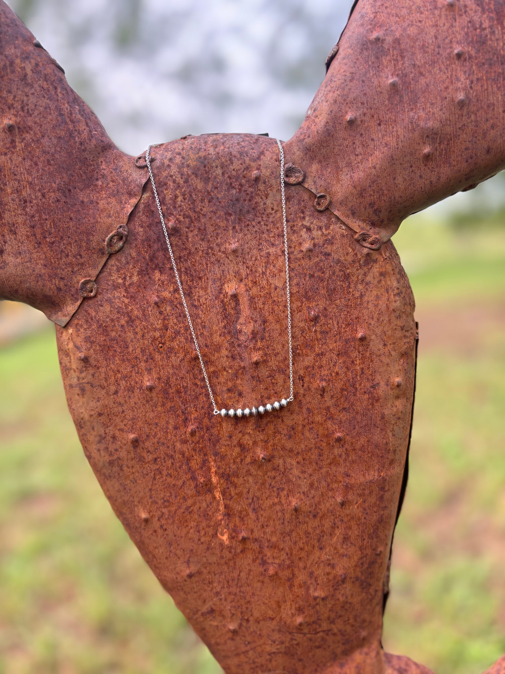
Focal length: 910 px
The distance between the lens and the silver necklace is 0.49 meters.
